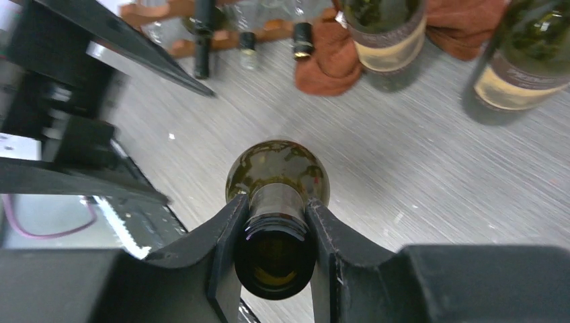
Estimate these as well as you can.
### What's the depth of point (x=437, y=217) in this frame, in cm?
~37.5 centimeters

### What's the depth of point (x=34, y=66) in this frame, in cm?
~18.3 centimeters

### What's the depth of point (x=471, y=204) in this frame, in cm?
~36.1 centimeters

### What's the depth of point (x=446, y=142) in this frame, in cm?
~37.9 centimeters

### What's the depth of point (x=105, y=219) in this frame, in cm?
~61.9 centimeters

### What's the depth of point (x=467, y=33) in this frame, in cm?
~35.4 centimeters

